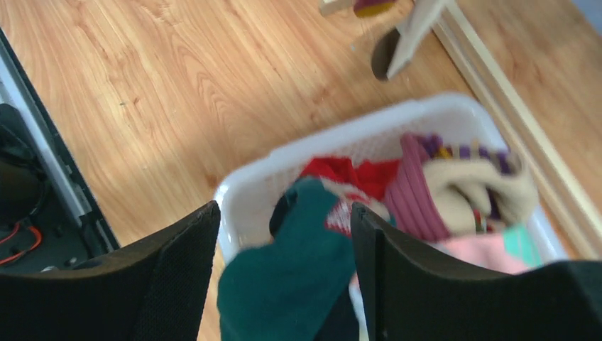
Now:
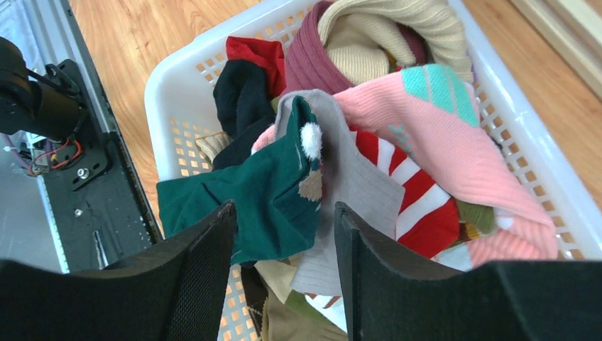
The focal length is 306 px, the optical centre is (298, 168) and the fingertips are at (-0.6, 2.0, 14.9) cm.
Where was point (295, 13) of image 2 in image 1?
[370, 138]
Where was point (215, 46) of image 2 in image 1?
[292, 162]
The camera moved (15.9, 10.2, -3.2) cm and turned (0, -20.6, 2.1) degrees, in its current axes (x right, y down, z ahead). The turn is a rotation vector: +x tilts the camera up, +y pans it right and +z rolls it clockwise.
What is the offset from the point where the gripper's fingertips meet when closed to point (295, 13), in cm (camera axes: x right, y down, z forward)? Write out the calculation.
In image 1: (370, 138)
Lens distortion: small
With the camera's turn undone = (370, 138) rotated by (0, 20.6, -2.1) degrees = (502, 128)
Shift in x = 502 − 295 = 207 px
Pixels from centre = 502 − 298 = 204 px
Depth = (focal length × move right − pixels from centre × move ahead) / shift = (306 × 15.9 − 204 × (-3.2)) / 207 = (4865.4 − (-652.8)) / 207 = 5518.2 / 207 = 26.7 cm
Right of the camera = (x − centre x) × depth / focal length = (295 − 298) × 26.7 / 306 = -0.3 cm
Down from the camera = (y − centre y) × depth / focal length = (13 − 168) × 26.7 / 306 = -13.5 cm
Offset = (right, down, depth) − fingertips = (-0.3, -13.5, 26.7) − (-0.6, 2.0, 14.9) = (0.3, -15.5, 11.8) cm
If I closed now, would that point be between the fingertips? no
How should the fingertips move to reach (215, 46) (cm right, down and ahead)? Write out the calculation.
In image 1: (292, 162)
Lens distortion: small
With the camera's turn undone = (292, 162) rotated by (0, 20.6, -2.1) degrees = (406, 160)
Shift in x = 406 − 215 = 191 px
Pixels from centre = 406 − 298 = 108 px
Depth = (focal length × move right − pixels from centre × move ahead) / shift = (306 × 15.9 − 108 × (-3.2)) / 191 = (4865.4 − (-345.6)) / 191 = 5211 / 191 = 27.3 cm
Right of the camera = (x − centre x) × depth / focal length = (215 − 298) × 27.3 / 306 = -7.4 cm
Down from the camera = (y − centre y) × depth / focal length = (46 − 168) × 27.3 / 306 = -10.9 cm
Offset = (right, down, depth) − fingertips = (-7.4, -10.9, 27.3) − (-0.6, 2.0, 14.9) = (-6.8, -12.9, 12.4) cm
If I closed now, would that point be between the fingertips? no
